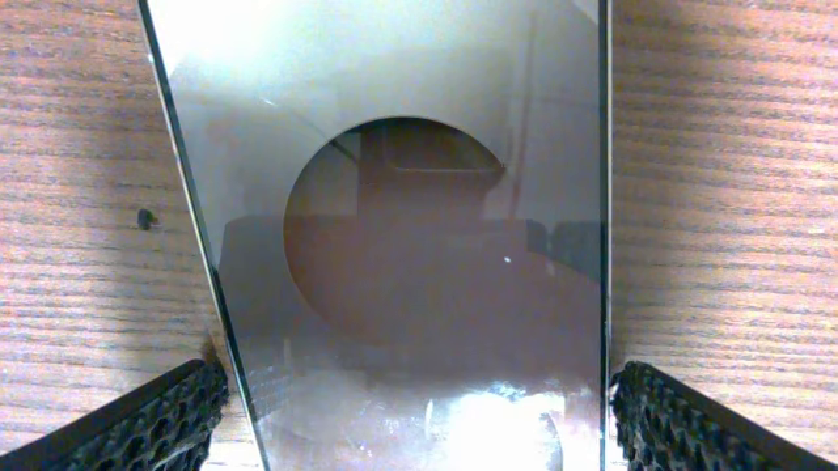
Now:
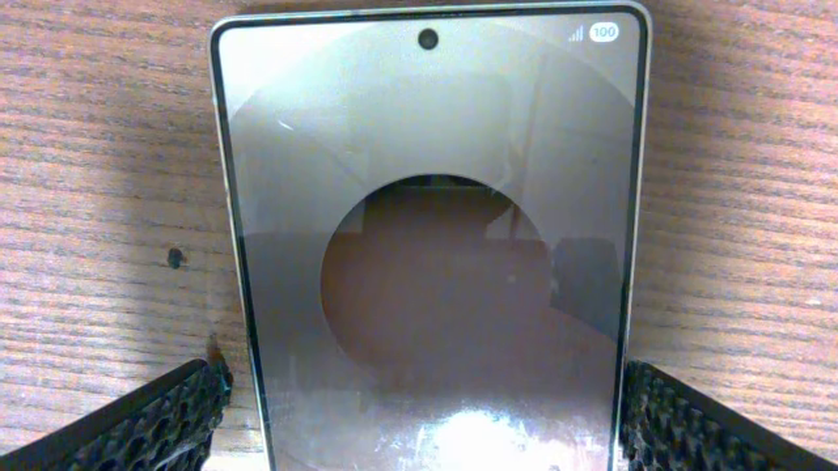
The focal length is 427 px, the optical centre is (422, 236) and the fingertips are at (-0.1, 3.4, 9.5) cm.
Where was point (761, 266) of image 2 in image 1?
[760, 195]
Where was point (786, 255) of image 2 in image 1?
[786, 182]
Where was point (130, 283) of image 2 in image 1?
[101, 249]
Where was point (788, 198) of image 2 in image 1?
[787, 120]
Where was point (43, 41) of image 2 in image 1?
out of view
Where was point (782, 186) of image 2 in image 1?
[781, 107]
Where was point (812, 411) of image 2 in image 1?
[817, 345]
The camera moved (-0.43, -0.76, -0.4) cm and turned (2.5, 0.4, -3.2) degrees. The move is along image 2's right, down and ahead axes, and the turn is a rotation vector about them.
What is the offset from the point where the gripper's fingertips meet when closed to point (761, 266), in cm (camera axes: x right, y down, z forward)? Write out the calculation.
Same point in image 1: (760, 195)
Lens distortion: small
With the camera's turn undone = (760, 195) rotated by (-2.5, -0.4, 3.2) degrees = (756, 233)
Disparity in y = 233 - 266 = -33 px
Pixels from centre = 233 - 236 = -3 px
Depth = (focal length * move down - pixels from centre * move ahead) / disparity = (427 * (-0.76) - (-3) * (-0.4)) / (-33) = (-324.52 - 1.2) / (-33) = -325.72 / (-33) = 9.9 cm
Right of the camera ≈ 8.0 cm
Down from the camera ≈ 0.7 cm
Offset = (right, down, depth) - fingertips = (8.0, 0.7, 9.9) - (-0.1, 3.4, 9.5) = (8.1, -2.7, 0.4) cm
Would closing now pinch that exact spot? no
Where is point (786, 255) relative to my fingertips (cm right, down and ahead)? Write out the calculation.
Same point in image 1: (786, 182)
Lens distortion: small
With the camera's turn undone = (786, 182) rotated by (-2.5, -0.4, 3.2) degrees = (782, 221)
Disparity in y = 221 - 255 = -34 px
Pixels from centre = 221 - 236 = -15 px
Depth = (focal length * move down - pixels from centre * move ahead) / disparity = (427 * (-0.76) - (-15) * (-0.4)) / (-34) = (-324.52 - 6) / (-34) = -330.52 / (-34) = 9.7 cm
Right of the camera = (x - centre x) * depth / focal length = (786 - 422) * 9.7 / 427 = 8.3 cm
Down from the camera = (y - centre y) * depth / focal length = (255 - 236) * 9.7 / 427 = 0.4 cm
Offset = (right, down, depth) - fingertips = (8.3, 0.4, 9.7) - (-0.1, 3.4, 9.5) = (8.4, -3.0, 0.2) cm
Would closing now pinch that exact spot? no
